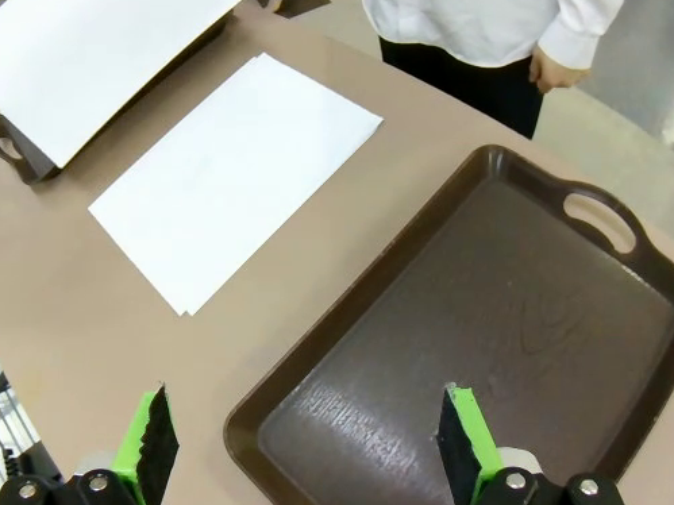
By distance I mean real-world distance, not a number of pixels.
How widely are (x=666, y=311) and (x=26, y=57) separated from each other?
28.18 inches

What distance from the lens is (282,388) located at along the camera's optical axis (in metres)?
0.410

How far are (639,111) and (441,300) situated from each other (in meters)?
1.584

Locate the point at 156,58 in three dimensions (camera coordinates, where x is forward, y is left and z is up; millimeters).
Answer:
(534, 218, 238)

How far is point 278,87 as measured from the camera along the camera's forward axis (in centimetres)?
58.7

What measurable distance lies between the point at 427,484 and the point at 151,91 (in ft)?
1.959

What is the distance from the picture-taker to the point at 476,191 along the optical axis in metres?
0.475

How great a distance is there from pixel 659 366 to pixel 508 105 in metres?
0.570

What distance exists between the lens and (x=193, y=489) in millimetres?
393

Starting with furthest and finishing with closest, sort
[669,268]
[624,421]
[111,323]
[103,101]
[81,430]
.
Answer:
[103,101] → [111,323] → [81,430] → [669,268] → [624,421]

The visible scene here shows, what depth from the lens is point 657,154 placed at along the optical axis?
1.417m

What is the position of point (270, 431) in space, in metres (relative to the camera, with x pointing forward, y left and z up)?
(0.403, 0.056, -0.156)

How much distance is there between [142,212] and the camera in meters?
0.536

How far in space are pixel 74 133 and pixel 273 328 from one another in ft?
1.126

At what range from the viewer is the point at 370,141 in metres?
0.527

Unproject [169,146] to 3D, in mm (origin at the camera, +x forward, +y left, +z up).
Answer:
(574, 208, 133)

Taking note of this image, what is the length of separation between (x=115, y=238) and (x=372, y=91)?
0.350 meters

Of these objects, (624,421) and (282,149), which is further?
(282,149)

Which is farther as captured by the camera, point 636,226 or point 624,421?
point 636,226

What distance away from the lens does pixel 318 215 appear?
497mm

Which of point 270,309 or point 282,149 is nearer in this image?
point 270,309

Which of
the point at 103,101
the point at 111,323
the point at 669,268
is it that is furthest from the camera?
the point at 103,101

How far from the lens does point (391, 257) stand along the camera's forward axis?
17.27 inches
